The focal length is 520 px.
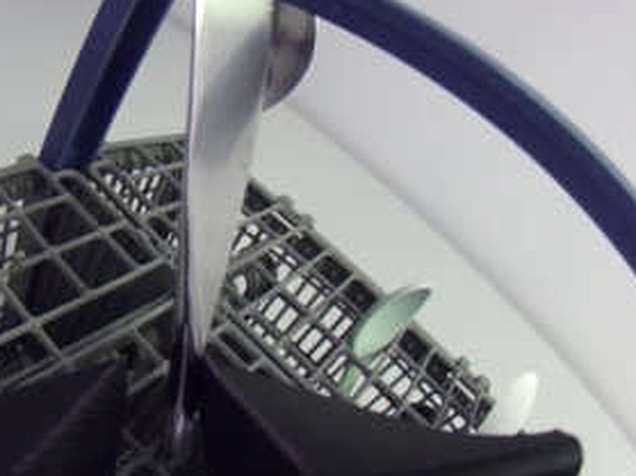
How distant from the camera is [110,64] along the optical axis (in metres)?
0.133

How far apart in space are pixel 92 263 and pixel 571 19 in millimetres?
546

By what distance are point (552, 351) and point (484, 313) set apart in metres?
0.130

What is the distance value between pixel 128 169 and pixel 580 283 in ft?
1.792

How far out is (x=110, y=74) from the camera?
0.444ft

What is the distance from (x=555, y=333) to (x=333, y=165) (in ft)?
1.118

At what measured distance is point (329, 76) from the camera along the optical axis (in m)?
0.637

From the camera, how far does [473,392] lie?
0.190 metres

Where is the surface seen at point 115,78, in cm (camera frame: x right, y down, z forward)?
(-5.8, -4.8, 13.9)

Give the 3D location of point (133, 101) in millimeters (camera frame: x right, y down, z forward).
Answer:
(-174, -134, 466)

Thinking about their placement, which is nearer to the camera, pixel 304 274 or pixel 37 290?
pixel 37 290

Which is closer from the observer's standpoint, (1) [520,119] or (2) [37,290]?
(1) [520,119]

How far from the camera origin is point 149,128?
444mm

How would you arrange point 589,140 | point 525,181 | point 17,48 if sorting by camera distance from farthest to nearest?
point 525,181 > point 17,48 > point 589,140

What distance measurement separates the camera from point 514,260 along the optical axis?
1.939ft

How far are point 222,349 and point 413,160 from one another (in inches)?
20.42

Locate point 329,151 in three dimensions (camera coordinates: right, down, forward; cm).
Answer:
(1.6, -10.2, 61.3)

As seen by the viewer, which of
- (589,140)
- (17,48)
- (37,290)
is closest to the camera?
(589,140)

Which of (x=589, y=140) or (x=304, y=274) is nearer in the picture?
(x=589, y=140)

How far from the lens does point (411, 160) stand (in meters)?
0.621

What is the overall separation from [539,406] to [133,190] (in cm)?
45.1

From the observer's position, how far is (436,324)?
1.506 ft

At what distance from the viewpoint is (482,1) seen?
1.717 ft
